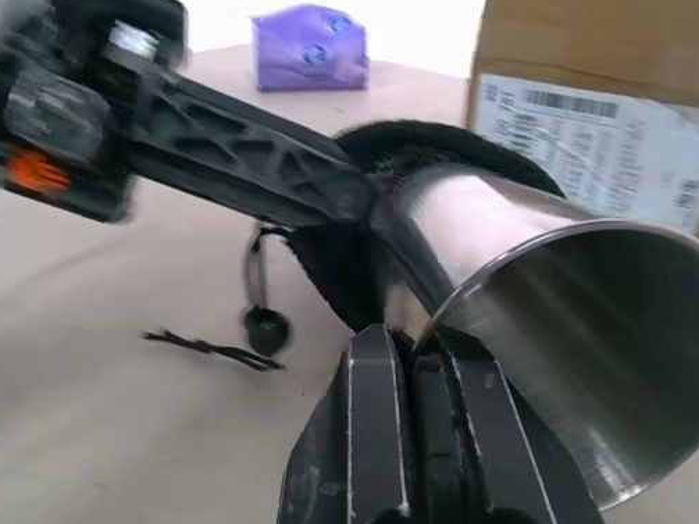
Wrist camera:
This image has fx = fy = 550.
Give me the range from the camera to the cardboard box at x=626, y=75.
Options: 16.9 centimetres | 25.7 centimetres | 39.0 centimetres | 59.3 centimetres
25.7 centimetres

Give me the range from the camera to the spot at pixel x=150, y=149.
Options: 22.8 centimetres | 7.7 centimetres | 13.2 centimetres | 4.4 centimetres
13.2 centimetres

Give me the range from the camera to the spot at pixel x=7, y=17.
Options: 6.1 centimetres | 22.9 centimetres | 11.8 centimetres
11.8 centimetres

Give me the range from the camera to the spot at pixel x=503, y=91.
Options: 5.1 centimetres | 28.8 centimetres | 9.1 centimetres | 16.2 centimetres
28.8 centimetres

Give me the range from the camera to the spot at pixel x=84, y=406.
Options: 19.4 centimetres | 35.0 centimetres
19.4 centimetres

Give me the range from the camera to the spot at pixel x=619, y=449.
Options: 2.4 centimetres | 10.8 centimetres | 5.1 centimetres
10.8 centimetres

